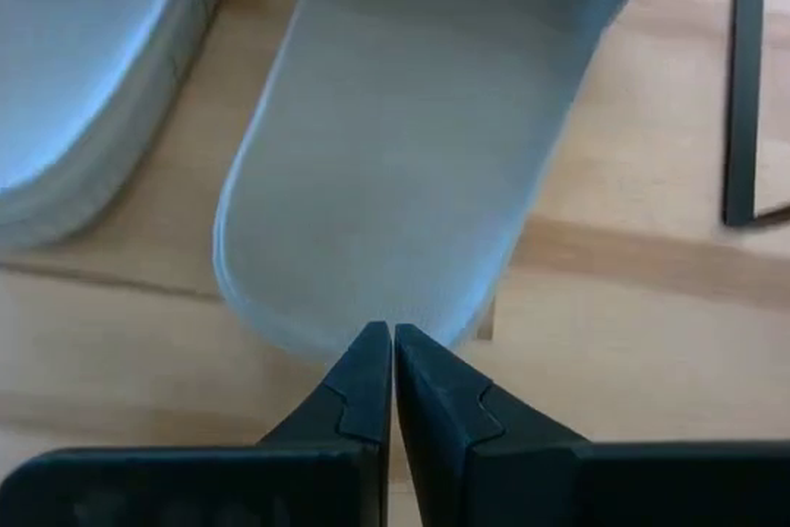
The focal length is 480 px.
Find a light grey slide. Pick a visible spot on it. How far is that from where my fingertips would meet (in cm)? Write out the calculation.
Where the fingertips would meet: pixel (405, 343), depth ≈ 10.9 cm
Light grey slide: pixel (381, 188), depth ≈ 13.6 cm
Forward = object depth − fingertip depth = 13.6 − 10.9 = 2.7 cm
Right of the fingertips ≈ -0.4 cm
Down from the fingertips ≈ -4.0 cm
Distance = √(forward² + right² + down²) = √(2.7² + (-0.4)² + (-4.0)²) = 4.8 cm
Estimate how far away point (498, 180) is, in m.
0.138
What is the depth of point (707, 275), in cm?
16.2
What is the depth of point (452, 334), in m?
0.127
